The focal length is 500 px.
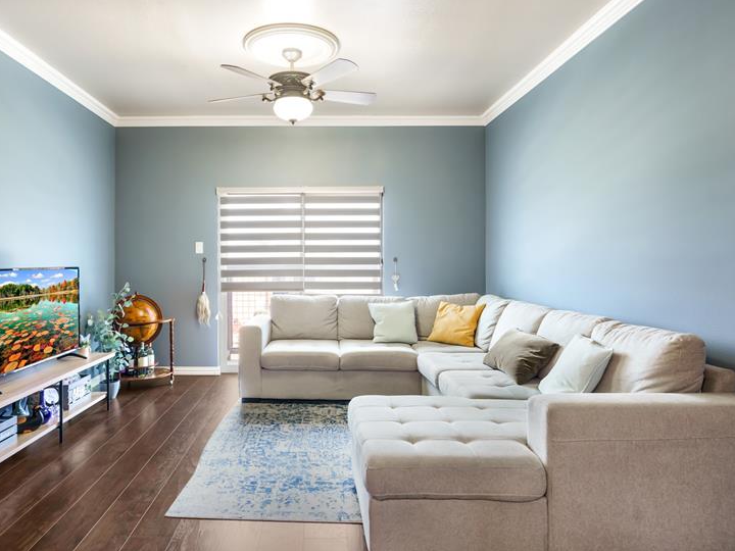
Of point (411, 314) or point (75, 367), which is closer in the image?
point (75, 367)

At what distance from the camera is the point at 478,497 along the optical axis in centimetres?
185

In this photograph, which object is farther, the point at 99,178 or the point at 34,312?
the point at 99,178

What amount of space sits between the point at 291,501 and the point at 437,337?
229 centimetres

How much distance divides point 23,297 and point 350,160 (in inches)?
128

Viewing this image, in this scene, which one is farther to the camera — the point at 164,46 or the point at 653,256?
the point at 164,46

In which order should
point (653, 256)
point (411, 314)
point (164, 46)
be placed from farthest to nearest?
1. point (411, 314)
2. point (164, 46)
3. point (653, 256)

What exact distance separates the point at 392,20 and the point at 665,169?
5.68ft

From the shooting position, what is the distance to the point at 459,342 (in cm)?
427

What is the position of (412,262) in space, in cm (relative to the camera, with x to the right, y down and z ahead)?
(45, -13, 522)

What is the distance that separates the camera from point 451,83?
4.24 m

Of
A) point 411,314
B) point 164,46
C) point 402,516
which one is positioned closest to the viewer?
point 402,516

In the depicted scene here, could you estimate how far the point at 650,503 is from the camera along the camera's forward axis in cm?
194

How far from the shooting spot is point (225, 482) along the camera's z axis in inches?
100.0

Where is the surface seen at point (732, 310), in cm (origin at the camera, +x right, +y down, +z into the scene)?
(152, 15, 226)

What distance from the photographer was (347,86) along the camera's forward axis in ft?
13.7

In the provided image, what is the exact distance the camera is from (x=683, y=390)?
2.15 m

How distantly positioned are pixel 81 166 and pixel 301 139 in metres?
2.10

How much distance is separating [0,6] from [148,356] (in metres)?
2.93

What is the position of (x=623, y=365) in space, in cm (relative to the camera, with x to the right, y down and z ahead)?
(116, 41, 241)

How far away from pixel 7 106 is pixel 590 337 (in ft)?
12.9

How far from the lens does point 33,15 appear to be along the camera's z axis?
283 centimetres

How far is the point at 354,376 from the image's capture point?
4020 millimetres
